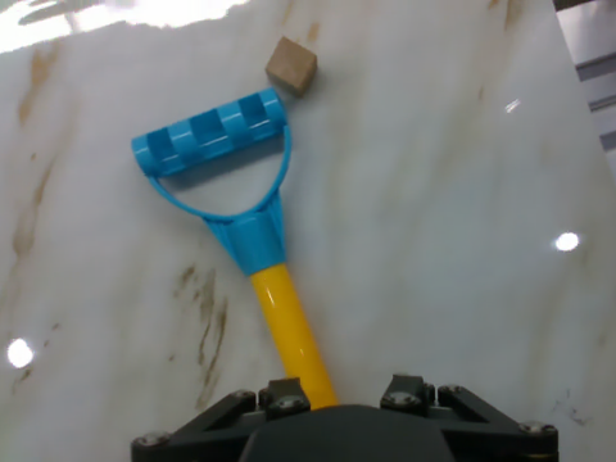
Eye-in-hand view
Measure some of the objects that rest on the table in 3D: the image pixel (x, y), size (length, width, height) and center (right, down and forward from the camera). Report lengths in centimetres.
1. blue and yellow toy shovel: [254, 239]; [15.3, 7.2, 2.3]; [-2.4, 1.3, 29.2] cm

